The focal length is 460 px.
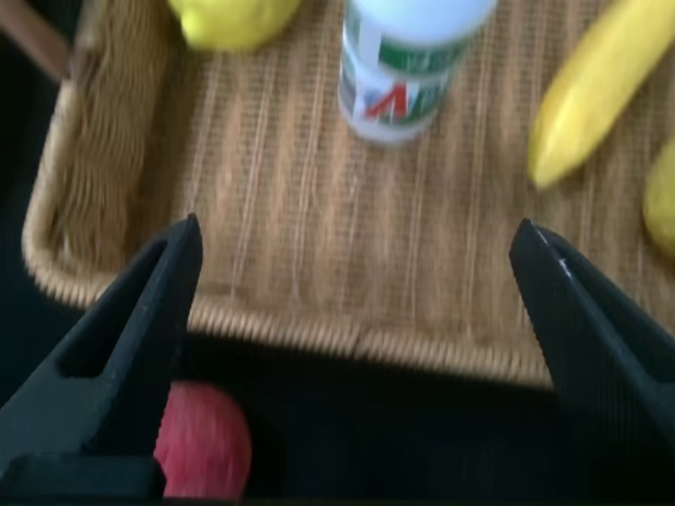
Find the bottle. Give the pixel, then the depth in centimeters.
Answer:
(411, 65), 15.8 centimeters

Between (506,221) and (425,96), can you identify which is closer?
(425,96)

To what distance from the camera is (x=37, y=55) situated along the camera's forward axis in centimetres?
16.6

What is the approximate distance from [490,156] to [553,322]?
0.496 feet

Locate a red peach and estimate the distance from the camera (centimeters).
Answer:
(200, 444), 16.9 centimeters

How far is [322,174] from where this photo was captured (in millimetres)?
239

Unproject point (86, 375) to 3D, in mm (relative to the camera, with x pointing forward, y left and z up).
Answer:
(79, 45, -22)

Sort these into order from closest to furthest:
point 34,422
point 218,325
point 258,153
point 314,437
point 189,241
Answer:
point 34,422
point 189,241
point 218,325
point 314,437
point 258,153

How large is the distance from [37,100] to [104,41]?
86mm

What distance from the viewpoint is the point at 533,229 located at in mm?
118

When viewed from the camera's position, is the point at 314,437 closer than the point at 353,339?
No

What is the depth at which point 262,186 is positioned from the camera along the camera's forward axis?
23.8 cm

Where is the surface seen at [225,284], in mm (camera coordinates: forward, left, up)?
(229, 57, -16)

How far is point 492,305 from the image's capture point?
0.230m

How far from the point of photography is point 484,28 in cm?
24.9

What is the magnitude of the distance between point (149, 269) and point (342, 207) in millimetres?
146

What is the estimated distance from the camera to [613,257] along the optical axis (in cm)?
23.3

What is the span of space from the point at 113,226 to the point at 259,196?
7.3cm

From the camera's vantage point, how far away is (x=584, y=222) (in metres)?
0.236
